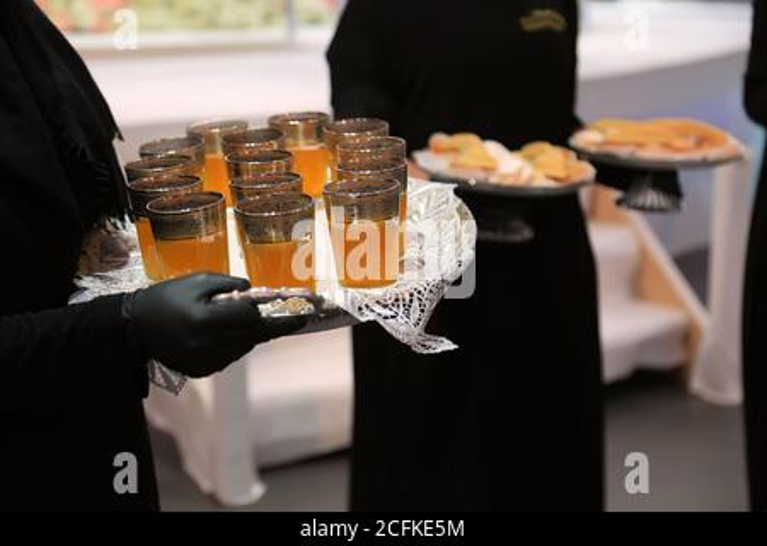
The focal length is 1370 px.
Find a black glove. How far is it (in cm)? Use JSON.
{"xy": [198, 323], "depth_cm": 117.1}
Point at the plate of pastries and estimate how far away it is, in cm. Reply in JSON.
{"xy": [503, 166], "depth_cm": 183.3}
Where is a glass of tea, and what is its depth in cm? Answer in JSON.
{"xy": [365, 231], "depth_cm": 133.6}
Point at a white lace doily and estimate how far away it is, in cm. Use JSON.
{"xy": [384, 306], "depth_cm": 127.3}
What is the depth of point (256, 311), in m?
1.190
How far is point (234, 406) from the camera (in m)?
2.602
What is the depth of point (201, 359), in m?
1.186
